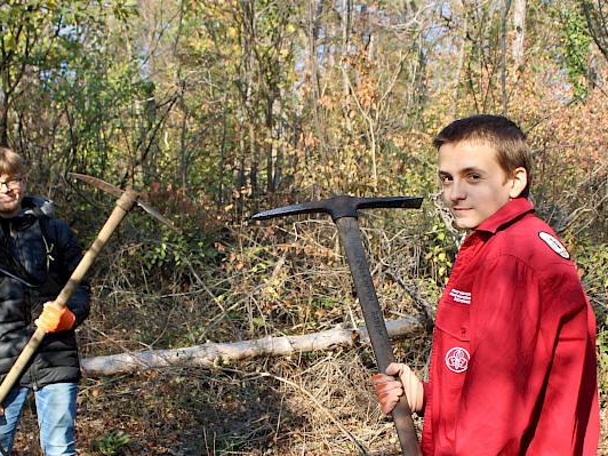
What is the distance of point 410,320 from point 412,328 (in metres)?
0.06

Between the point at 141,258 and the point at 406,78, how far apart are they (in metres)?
3.67

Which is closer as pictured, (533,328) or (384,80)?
(533,328)

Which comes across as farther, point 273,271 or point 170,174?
point 170,174

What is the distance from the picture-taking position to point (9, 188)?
2713 millimetres

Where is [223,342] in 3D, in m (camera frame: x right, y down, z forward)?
(-0.68, 0.96, 5.47)

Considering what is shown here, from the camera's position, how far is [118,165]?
24.2 ft

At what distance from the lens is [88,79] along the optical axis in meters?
6.79

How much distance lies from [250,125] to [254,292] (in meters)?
2.35

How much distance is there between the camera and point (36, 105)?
6573mm

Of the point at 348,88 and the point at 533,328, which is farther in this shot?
the point at 348,88

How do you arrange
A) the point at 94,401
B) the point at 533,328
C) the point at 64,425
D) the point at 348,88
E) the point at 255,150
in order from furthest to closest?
1. the point at 255,150
2. the point at 348,88
3. the point at 94,401
4. the point at 64,425
5. the point at 533,328

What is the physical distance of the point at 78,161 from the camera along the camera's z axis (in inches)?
270

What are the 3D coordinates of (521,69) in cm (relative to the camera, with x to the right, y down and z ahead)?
(188, -138, 574)

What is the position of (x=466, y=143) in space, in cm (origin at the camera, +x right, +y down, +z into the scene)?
(42, -22, 170)

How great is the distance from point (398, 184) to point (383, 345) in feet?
12.6

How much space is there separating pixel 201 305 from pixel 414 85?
3081 mm

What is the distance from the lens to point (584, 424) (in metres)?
1.66

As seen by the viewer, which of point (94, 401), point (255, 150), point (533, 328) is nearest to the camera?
point (533, 328)

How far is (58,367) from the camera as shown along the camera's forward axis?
2.72 m

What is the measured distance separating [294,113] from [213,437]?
372 centimetres

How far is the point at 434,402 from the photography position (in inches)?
67.8

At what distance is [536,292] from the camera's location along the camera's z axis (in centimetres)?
149
